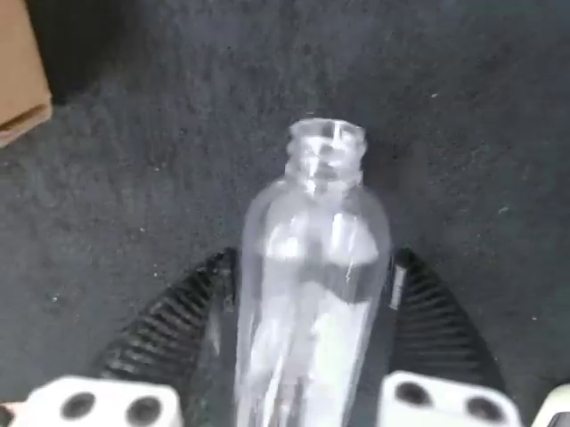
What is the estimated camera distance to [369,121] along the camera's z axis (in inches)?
4.61

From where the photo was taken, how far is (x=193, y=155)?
12.9 centimetres

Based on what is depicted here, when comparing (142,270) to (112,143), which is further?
(142,270)

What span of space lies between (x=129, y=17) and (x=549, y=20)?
108mm

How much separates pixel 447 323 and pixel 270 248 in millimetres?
51

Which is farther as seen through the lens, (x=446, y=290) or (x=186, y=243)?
(x=186, y=243)

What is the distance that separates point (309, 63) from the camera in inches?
4.35

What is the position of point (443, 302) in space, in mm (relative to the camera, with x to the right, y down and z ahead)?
(42, 24, 104)

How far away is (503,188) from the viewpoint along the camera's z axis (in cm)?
12.3

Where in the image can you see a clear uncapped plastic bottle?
(313,205)

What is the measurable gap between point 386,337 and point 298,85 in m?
0.105

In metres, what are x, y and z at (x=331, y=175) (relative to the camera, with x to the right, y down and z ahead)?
(0.015, -0.009, 0.116)

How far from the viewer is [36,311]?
7.09 inches

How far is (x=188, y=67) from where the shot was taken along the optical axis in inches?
4.52

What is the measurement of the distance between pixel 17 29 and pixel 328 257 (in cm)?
10.3

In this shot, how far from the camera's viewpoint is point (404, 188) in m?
0.127

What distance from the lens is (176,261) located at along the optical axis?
0.153 m

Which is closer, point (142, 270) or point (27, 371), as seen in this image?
point (142, 270)
